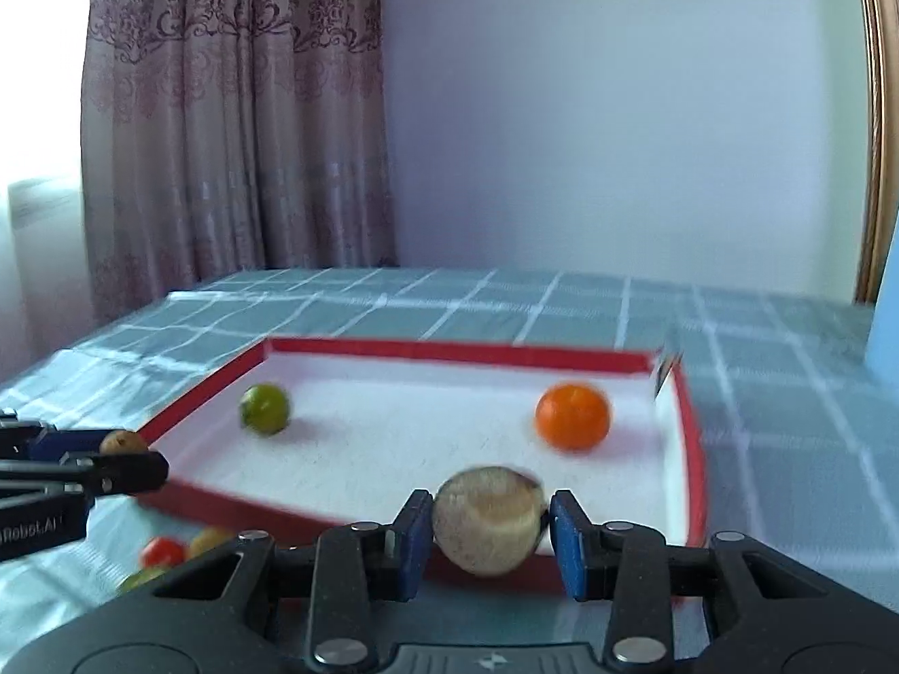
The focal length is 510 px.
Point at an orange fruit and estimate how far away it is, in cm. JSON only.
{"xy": [573, 410], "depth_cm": 29.2}
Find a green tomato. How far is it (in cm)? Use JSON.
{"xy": [264, 408], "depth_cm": 31.4}
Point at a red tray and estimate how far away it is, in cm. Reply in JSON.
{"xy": [389, 420], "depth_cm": 34.3}
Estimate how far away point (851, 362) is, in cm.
41.3
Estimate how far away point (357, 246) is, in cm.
141.3
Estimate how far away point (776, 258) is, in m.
0.96
